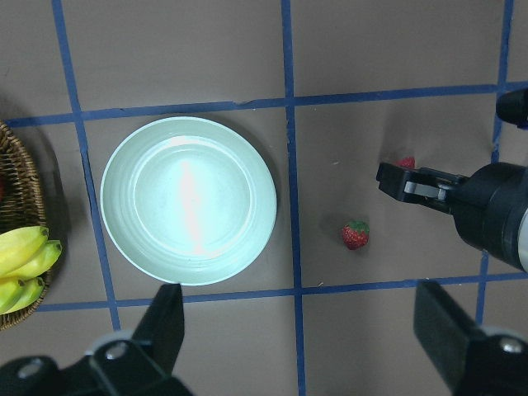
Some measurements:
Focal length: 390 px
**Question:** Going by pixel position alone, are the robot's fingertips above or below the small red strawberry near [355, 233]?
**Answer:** below

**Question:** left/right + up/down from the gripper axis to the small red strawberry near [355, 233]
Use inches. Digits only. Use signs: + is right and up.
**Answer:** 3.2, -2.5

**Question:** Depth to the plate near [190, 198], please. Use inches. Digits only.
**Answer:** 17.8

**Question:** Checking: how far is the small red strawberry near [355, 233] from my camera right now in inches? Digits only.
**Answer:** 17.7

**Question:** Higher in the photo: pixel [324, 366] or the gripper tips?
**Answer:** the gripper tips

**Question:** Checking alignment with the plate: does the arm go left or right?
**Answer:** left

